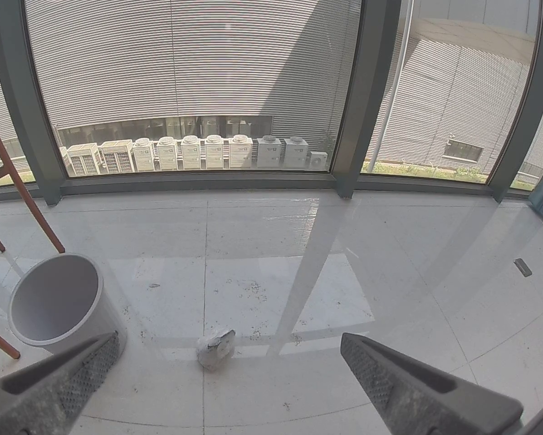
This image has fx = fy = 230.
Q1. With the point at (125, 363) as zero, what's the depth of the point at (267, 132)? (Unit: millimetres) Just the number.
A1. 612

Q2. From the camera's point of view, is the point at (416, 111) more than 500 millimeters away? Answer yes or no.
A2. yes

Q3. How far is the point at (416, 111) from the point at (431, 142)? (Unit: millimetres) Just the number.
A3. 248

Q4. Where along the depth axis is the point at (431, 142), counting from the camera? (Unit: millimetres) Just the number.
A4. 1263

Q5. is the camera less than 1000 millimeters away from the point at (264, 361)
Answer yes or no.
A5. yes

Q6. Along the viewing direction, how far away is the point at (214, 123)? (Unit: millimetres) Just the number.
A6. 993

